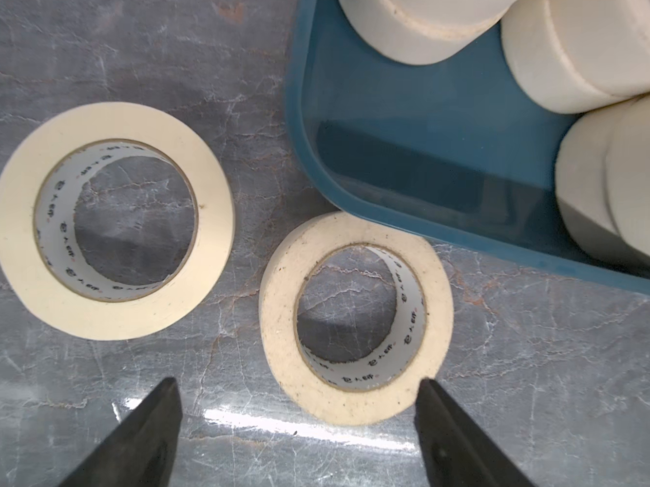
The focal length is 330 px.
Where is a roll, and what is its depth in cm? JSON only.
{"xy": [93, 307], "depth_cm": 16.4}
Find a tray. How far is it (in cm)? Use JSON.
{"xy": [428, 147], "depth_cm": 23.3}
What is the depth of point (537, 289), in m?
0.248
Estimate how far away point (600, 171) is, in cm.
21.7
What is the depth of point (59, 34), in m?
0.200
